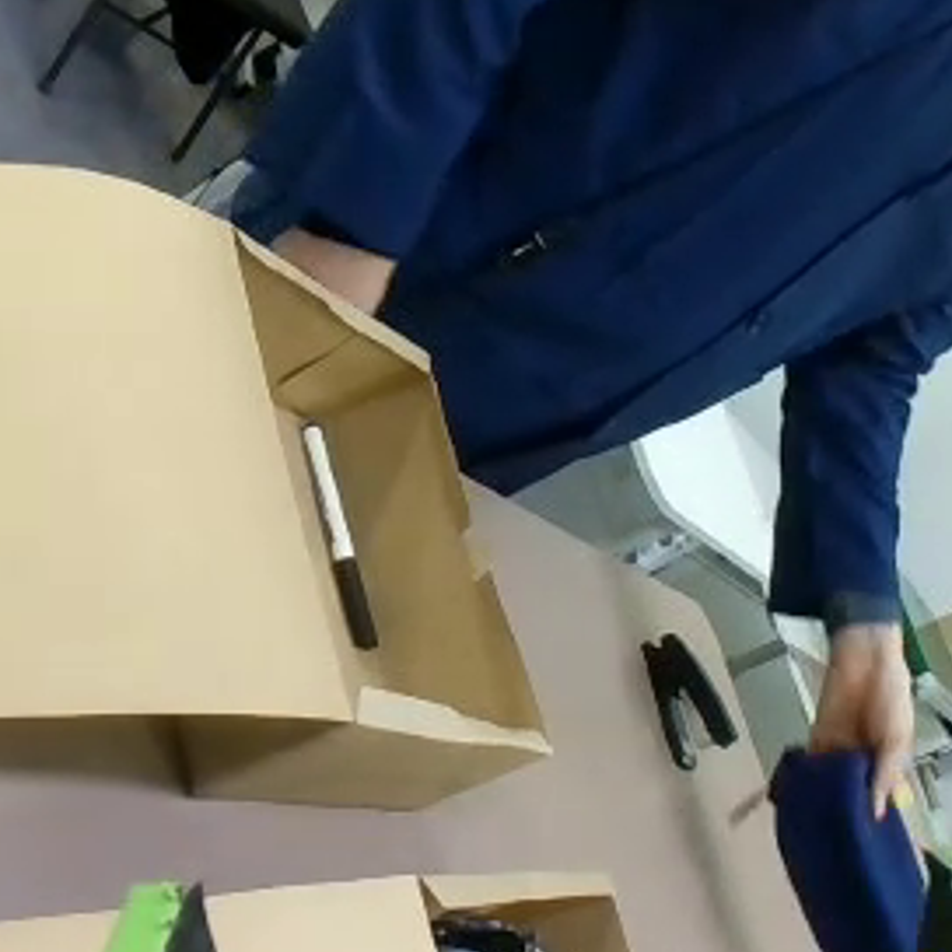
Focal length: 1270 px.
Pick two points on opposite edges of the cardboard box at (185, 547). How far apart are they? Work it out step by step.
Real size ≈ 23.5 cm
Opposite edges: (185, 204), (185, 750)
Apparent size = 750 − 204 = 546 px
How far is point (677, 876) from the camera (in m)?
0.93
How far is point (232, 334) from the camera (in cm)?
51.3
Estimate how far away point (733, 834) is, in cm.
109.5
